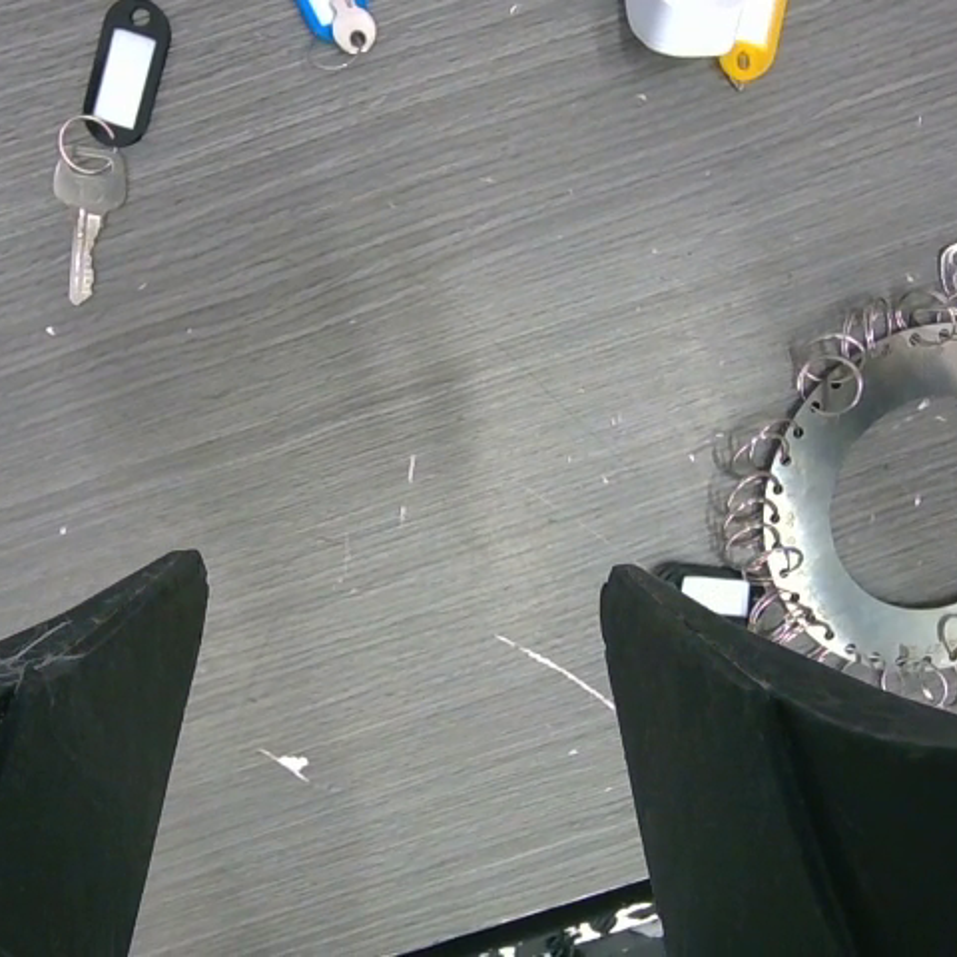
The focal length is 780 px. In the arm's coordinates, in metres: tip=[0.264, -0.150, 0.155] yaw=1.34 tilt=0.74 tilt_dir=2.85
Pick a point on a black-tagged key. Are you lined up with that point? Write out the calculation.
Black-tagged key: at (136, 34)
Where the gripper would land, going straight down: (386, 470)
Error right in the image ≈ -0.084 m
Error up in the image ≈ 0.147 m
Image right, in the arm's axes = (cos(yaw), sin(yaw)) = (cos(1.34), sin(1.34)) = (0.229, 0.973)
Image up, in the arm's axes = (-sin(yaw), cos(yaw)) = (-0.973, 0.229)
Move = error right × image right + error up × image up = -0.084 × (0.229, 0.973) + 0.147 × (-0.973, 0.229) = (-0.162, -0.048) m
New position = tip + move = (0.264, -0.150) + (-0.162, -0.048) = (0.102, -0.198) m
Length of the move = √((-0.162)² + (-0.048)²) = 0.169 m
Lined up (within 0.02 m)? 0.169 ≥ 0.02, so no
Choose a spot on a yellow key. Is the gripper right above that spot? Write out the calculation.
Yellow key: at (752, 58)
Where the gripper would land, going straight down: (386, 470)
Error right in the image ≈ 0.126 m
Error up in the image ≈ 0.145 m
Image right, in the arm's axes = (cos(yaw), sin(yaw)) = (cos(1.34), sin(1.34)) = (0.229, 0.973)
Image up, in the arm's axes = (-sin(yaw), cos(yaw)) = (-0.973, 0.229)
Move = error right × image right + error up × image up = 0.126 × (0.229, 0.973) + 0.145 × (-0.973, 0.229) = (-0.112, 0.156) m
New position = tip + move = (0.264, -0.150) + (-0.112, 0.156) = (0.152, 0.006) m
Length of the move = √((-0.112)² + 0.156²) = 0.192 m
Lined up (within 0.02 m)? 0.192 ≥ 0.02, so no
